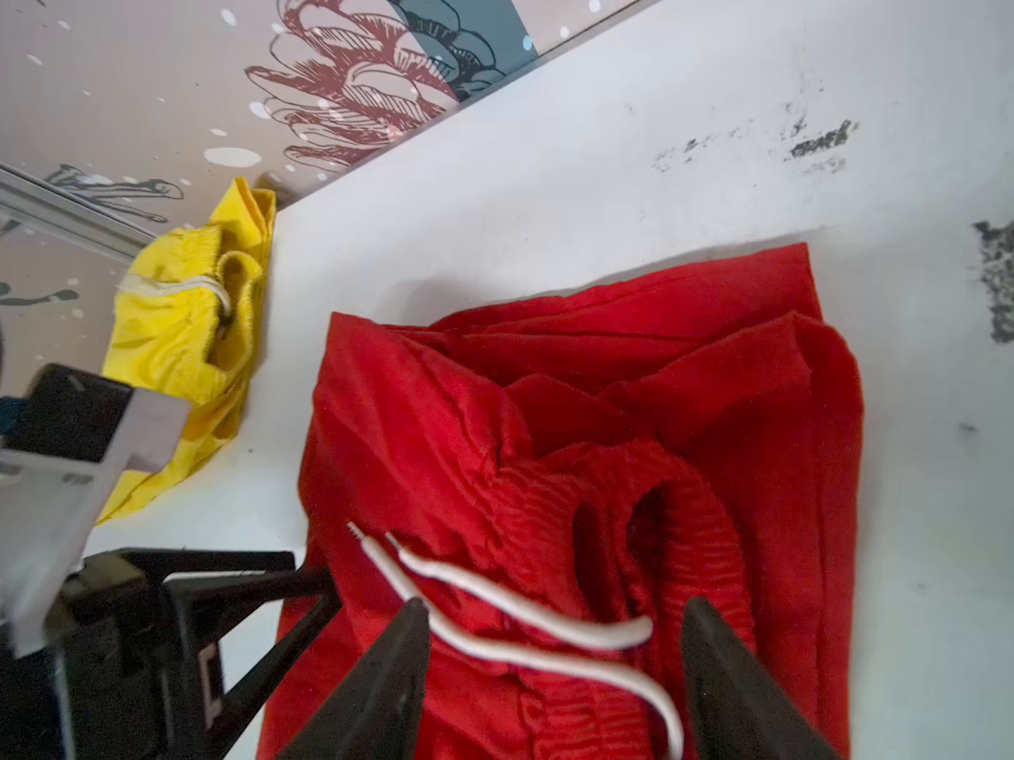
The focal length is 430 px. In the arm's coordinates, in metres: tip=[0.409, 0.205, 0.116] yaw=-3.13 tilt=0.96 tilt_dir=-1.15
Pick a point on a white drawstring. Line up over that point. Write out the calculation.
White drawstring: at (611, 637)
Going straight down, the gripper lands at: (652, 594)
Error right in the image ≈ -0.012 m
Error up in the image ≈ -0.012 m
Image right, in the arm's axes = (cos(yaw), sin(yaw)) = (cos(-3.13), sin(-3.13)) = (-1.000, -0.012)
Image up, in the arm's axes = (-sin(yaw), cos(yaw)) = (0.012, -1.000)
Move = error right * image right + error up * image up = -0.012 * (-1.000, -0.012) + (-0.012) * (0.012, -1.000) = (0.012, 0.012) m
Goal = tip + move = (0.409, 0.205) + (0.012, 0.012) = (0.421, 0.217) m
Length of the move = sqrt(0.012^2 + 0.012^2) = 0.017 m
Already lined up (within 0.02 m)? 0.017 < 0.02, so yes
